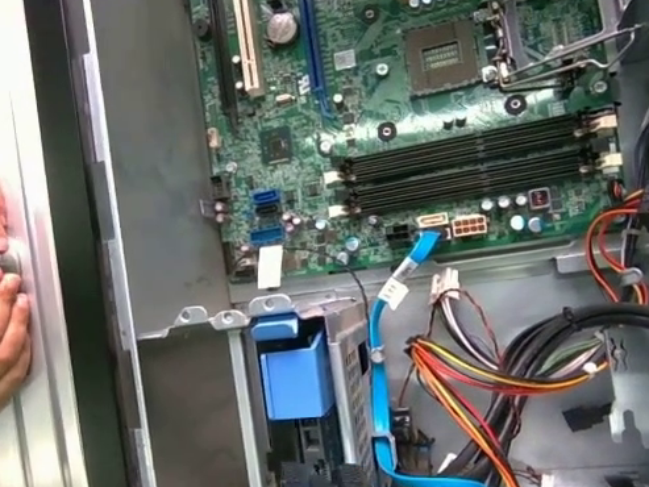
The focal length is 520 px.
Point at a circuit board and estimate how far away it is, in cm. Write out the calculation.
Location: (399, 88)
Edges: (205, 124), (607, 81)
Apparent span = sqrt((607 - 205)**2 + (124 - 81)**2) = 404 px
Actual span ~ 24.6 cm
Distance from the camera = focal length * actual span / apparent span = 520 * 24.6 / 404 = 31.7 cm
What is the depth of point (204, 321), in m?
0.208
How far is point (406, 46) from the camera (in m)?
0.319
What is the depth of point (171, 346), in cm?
28.0
